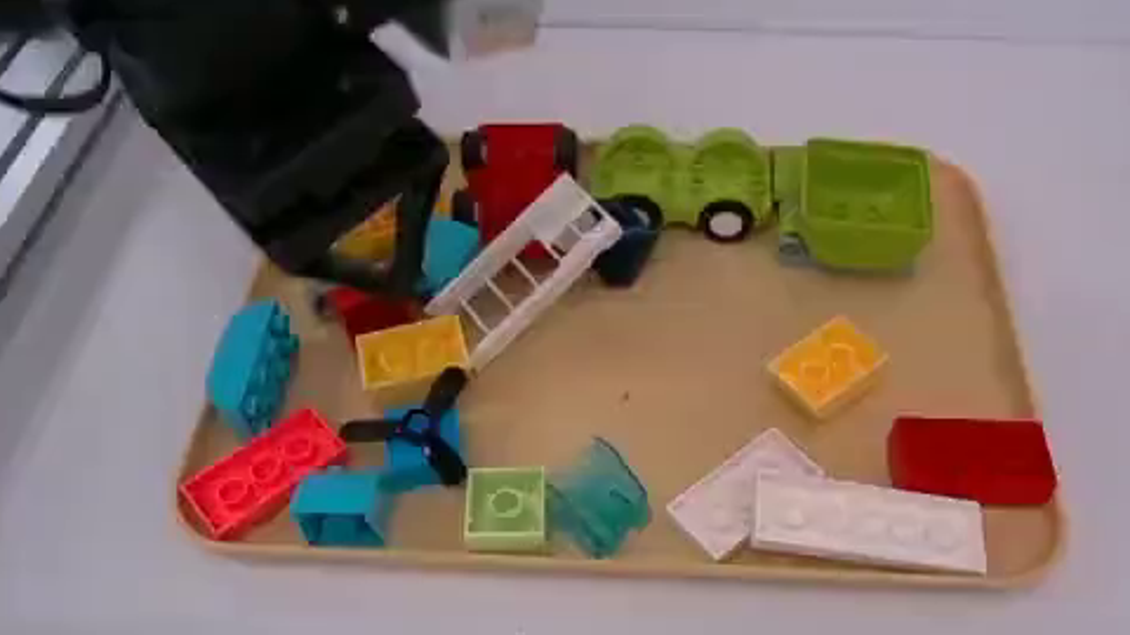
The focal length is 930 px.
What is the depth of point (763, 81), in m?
0.591
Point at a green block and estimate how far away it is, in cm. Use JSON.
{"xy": [504, 497], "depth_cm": 38.3}
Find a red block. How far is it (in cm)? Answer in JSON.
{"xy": [971, 459], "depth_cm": 39.3}
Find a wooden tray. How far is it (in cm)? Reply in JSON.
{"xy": [653, 365], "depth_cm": 44.9}
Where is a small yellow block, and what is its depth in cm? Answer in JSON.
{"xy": [829, 365], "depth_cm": 42.6}
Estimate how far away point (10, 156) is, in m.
0.499
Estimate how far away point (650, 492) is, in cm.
40.6
